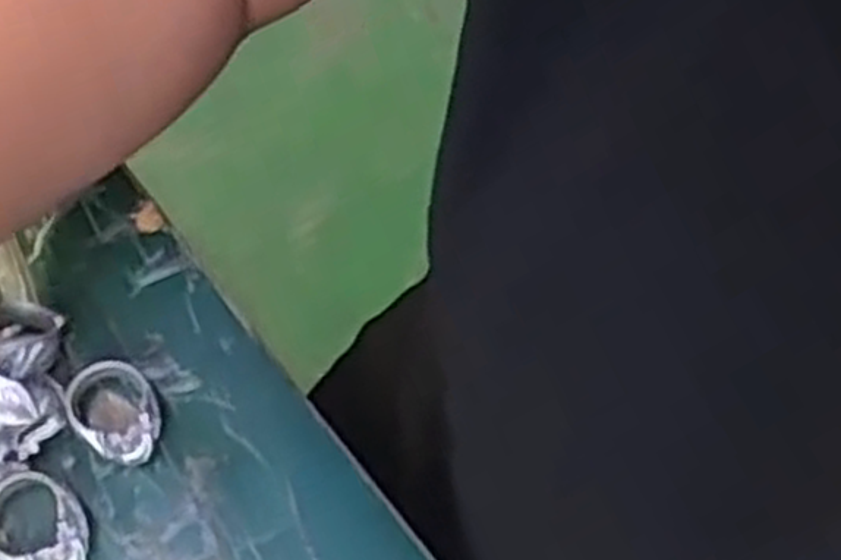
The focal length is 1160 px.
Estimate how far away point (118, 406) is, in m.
0.319
